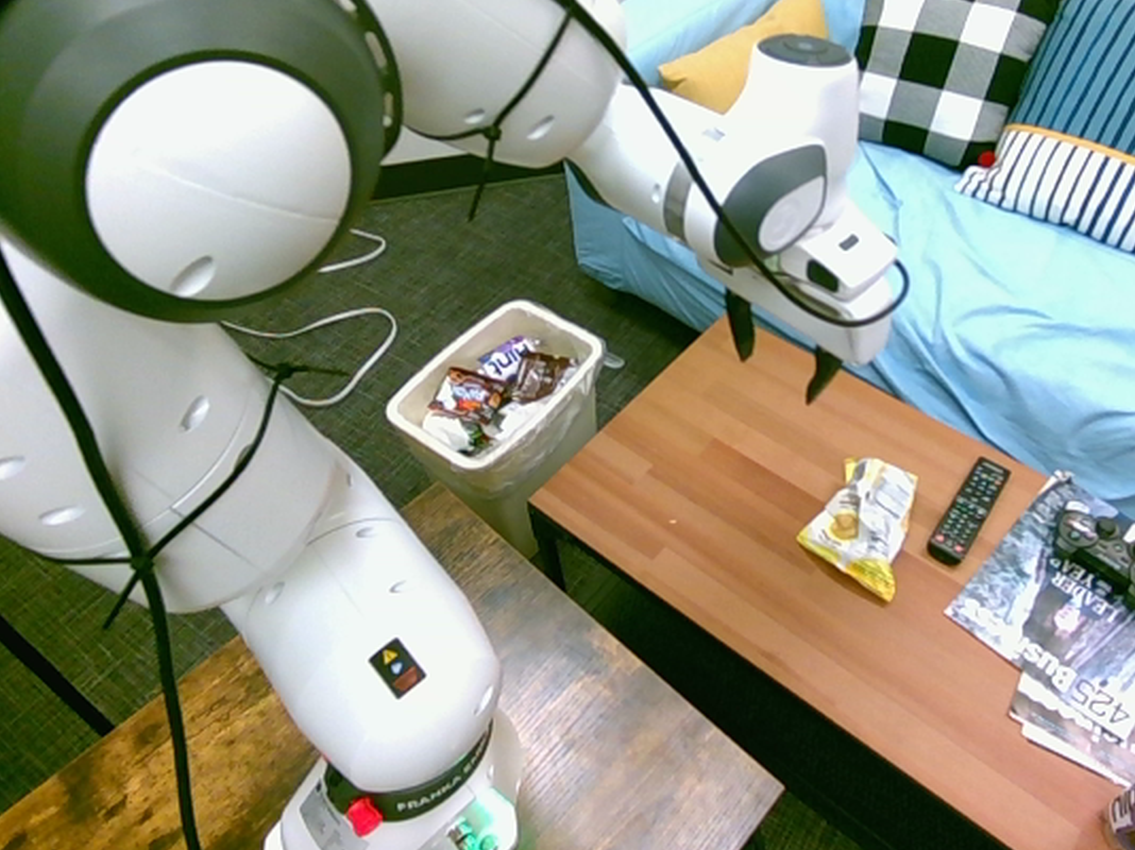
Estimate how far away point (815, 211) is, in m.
0.60
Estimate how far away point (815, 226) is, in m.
0.65
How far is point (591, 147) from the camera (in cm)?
58.6
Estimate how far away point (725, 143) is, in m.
0.56
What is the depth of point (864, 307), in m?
0.66
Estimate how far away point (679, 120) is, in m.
0.58
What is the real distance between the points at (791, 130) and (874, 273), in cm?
14.8
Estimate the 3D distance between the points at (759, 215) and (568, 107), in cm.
21.1
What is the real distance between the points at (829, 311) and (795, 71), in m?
0.21
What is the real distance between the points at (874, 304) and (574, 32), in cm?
39.2
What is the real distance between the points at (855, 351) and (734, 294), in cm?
15.2
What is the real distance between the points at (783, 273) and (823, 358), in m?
0.10
